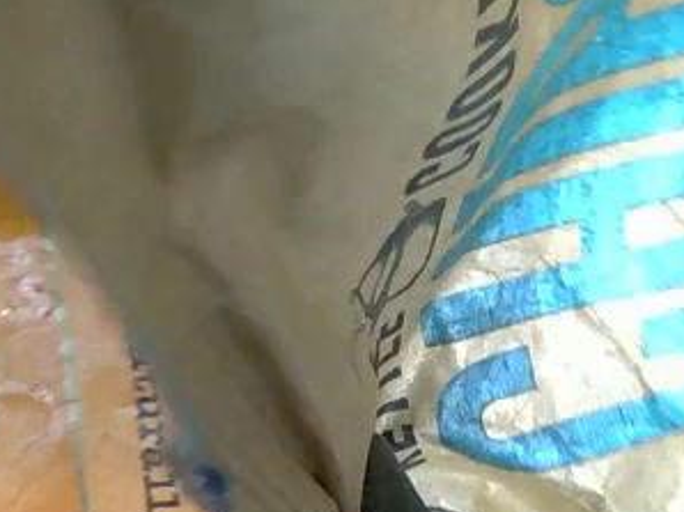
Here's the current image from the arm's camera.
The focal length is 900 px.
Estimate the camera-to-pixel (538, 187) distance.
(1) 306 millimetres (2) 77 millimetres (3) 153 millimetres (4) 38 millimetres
3
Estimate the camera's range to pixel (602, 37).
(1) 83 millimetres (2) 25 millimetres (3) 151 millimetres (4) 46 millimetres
3
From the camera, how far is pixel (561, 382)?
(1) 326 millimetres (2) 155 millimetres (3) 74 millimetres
2
